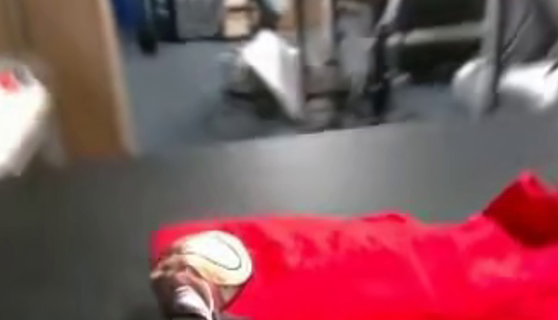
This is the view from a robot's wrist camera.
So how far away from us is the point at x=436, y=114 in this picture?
3200 mm.
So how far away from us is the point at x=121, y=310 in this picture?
308 mm.
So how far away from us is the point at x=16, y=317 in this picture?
302 mm.
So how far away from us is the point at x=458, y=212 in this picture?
409 mm.
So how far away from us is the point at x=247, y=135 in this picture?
3111 mm.
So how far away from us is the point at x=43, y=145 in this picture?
1045 mm.
